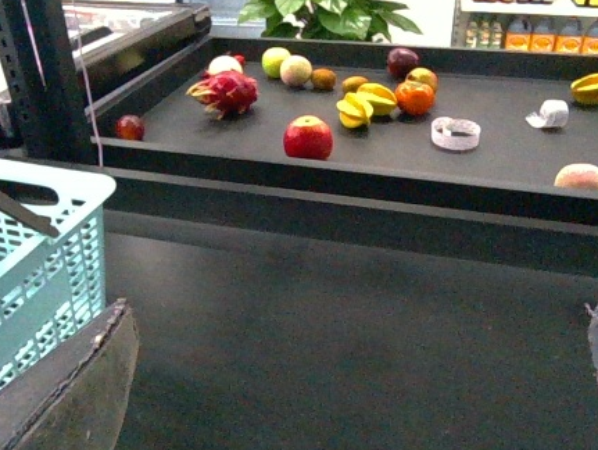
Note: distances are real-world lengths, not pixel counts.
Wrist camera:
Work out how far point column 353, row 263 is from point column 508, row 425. 297mm.
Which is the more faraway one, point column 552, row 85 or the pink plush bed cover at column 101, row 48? Can't see any pink plush bed cover.
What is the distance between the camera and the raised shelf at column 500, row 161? 1054mm.
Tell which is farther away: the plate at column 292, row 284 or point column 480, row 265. Not in view.
